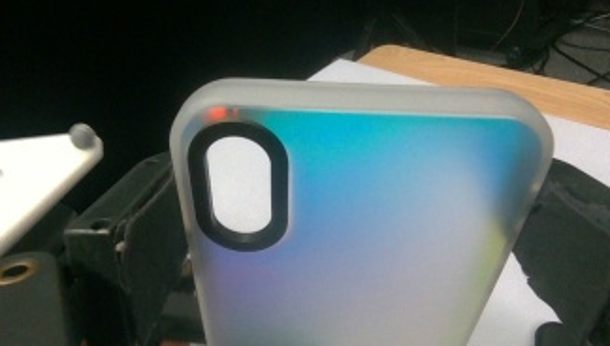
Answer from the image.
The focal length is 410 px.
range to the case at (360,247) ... 86 millimeters.
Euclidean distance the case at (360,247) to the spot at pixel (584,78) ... 1686 millimeters.
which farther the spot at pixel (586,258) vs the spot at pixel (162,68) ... The spot at pixel (162,68).
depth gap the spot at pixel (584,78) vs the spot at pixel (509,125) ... 1345 millimeters.
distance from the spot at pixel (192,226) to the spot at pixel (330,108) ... 38 millimeters.
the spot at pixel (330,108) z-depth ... 69 millimeters.
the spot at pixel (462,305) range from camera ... 96 millimeters.
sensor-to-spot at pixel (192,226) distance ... 83 millimeters.
